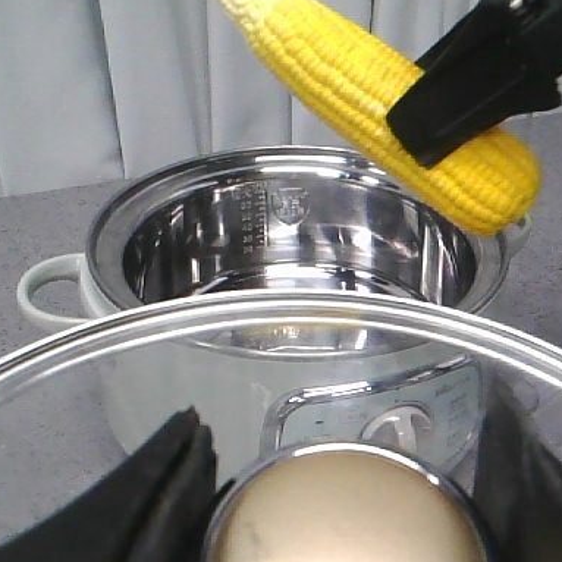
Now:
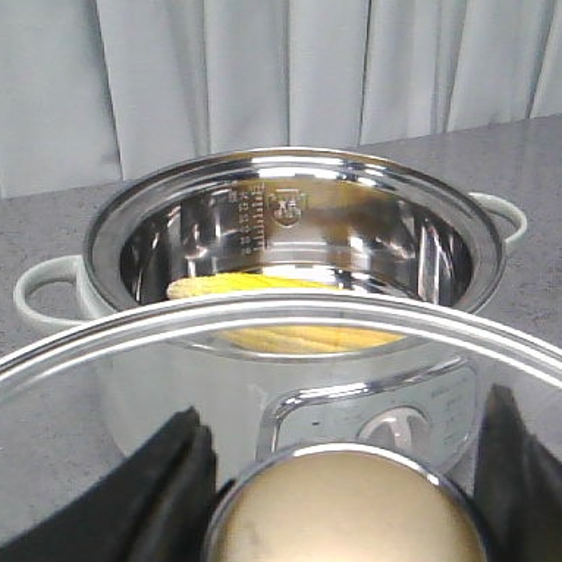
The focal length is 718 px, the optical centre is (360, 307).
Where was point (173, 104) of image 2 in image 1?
[175, 103]
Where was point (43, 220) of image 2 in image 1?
[45, 219]
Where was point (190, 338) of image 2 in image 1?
[192, 336]
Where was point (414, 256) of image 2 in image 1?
[418, 255]
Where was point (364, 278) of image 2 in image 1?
[367, 276]
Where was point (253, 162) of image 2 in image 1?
[255, 160]
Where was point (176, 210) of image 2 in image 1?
[179, 208]
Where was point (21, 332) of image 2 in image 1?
[23, 330]
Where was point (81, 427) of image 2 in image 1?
[84, 426]
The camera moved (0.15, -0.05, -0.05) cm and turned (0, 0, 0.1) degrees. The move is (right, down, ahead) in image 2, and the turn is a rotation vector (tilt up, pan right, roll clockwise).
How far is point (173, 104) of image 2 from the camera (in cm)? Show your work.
In image 1: (175, 103)
Lens distortion: small
With the camera's turn undone = (175, 103) rotated by (0, 0, -0.1) degrees = (175, 103)
Parallax in x = 175 - 173 = 2 px, too small to triangulate
Depth by eye: about 73.5 cm
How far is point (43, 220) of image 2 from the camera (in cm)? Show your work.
In image 1: (45, 219)
Lens distortion: small
With the camera's turn undone = (45, 219) rotated by (0, 0, -0.1) degrees = (45, 220)
Parallax in x = 45 - 43 = 2 px, too small to triangulate
Depth by eye: about 67.6 cm
